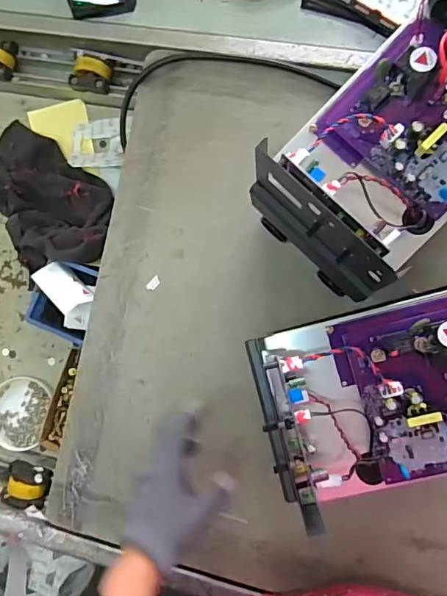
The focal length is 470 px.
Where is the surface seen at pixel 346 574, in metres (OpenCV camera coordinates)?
(0.136, 0.305, 0.532)

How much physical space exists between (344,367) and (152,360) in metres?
0.25

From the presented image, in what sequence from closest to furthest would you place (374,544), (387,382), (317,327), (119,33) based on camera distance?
(387,382), (317,327), (374,544), (119,33)

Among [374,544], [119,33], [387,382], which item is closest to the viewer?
[387,382]

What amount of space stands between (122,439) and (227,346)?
16.8cm

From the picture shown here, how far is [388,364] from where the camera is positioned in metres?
0.40

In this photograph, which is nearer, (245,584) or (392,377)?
(392,377)

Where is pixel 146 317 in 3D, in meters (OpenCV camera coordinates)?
(-0.093, 0.024, 0.571)

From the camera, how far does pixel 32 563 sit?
0.68 m

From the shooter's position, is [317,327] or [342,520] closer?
[317,327]

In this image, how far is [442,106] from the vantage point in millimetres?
401

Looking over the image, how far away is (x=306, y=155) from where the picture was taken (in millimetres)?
380

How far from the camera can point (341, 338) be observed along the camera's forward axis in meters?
0.40

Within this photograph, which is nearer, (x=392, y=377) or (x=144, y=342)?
(x=392, y=377)

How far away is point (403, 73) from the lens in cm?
39.6

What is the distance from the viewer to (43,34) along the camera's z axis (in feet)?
2.10

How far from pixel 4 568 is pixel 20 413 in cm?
21.7

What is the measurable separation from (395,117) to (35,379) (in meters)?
0.55

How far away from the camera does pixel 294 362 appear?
37.5 cm

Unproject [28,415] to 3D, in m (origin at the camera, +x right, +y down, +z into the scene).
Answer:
(-0.273, 0.164, 0.657)

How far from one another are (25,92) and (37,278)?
0.906 feet

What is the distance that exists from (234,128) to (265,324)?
239mm

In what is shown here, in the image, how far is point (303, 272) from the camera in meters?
0.55
